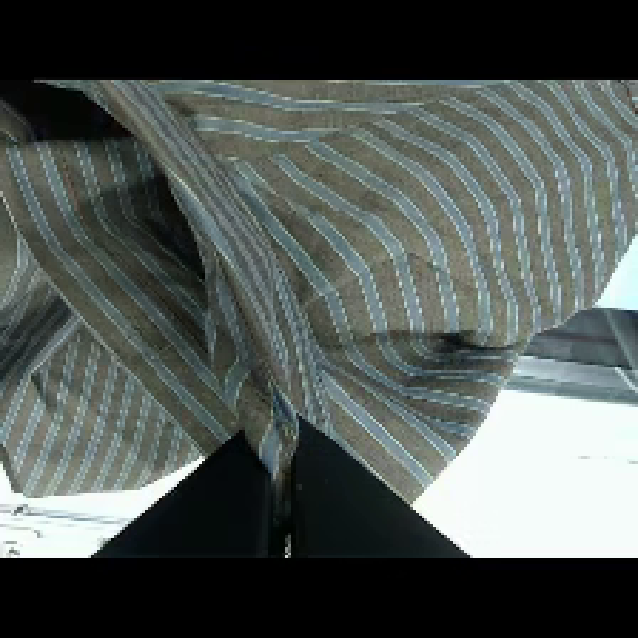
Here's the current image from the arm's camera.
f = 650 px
[request] Looking at this photo, what's the depth of point 542,360 in cm?
[reply] 37.7 cm.
[request] Say which is nearer to the lens: point 448,511 or point 146,431.
[reply] Point 146,431.
[request] How far off is point 41,516 from point 126,508 in cm?
[reply] 5.8 cm.
[request] How far off is point 41,516 from whoever took this picture in cm?
[reply] 43.4 cm.
[request] How far away does point 18,525 sit from the point where this was shot in cm?
[reply] 43.6 cm.
[request] In this image, which is closer: point 610,328 or point 126,508?
[reply] Point 610,328.
[request] What's the as-the-crow-flies distance from point 146,431 to point 448,511 in cm?
[reply] 20.3 cm.
